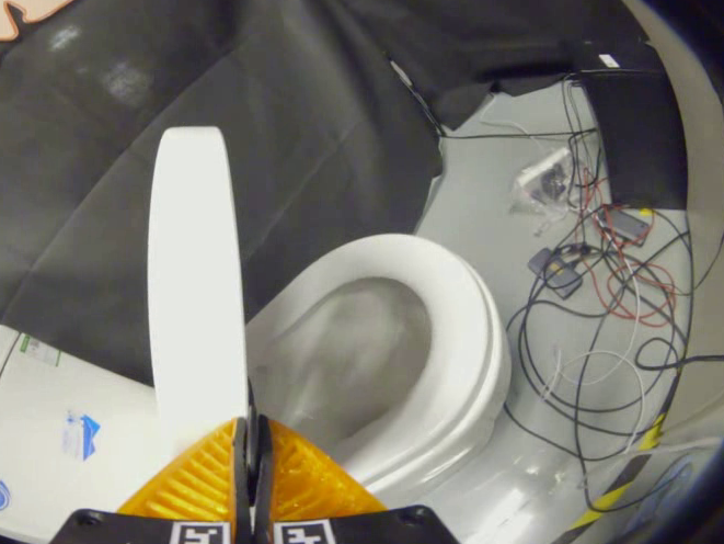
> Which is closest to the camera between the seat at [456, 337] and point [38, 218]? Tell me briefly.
The seat at [456, 337] is nearer the lens.
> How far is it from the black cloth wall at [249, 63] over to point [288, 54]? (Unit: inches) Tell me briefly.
~4.7 in
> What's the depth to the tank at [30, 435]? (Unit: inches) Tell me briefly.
Depth: 8.5 in.
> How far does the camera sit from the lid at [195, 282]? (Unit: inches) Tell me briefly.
The lid at [195, 282] sits about 4.7 in away.
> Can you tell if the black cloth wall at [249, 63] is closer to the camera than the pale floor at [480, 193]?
yes
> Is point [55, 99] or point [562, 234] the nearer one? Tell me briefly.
Point [55, 99], it seems.
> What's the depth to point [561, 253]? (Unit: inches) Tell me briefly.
It's about 26.8 in away.
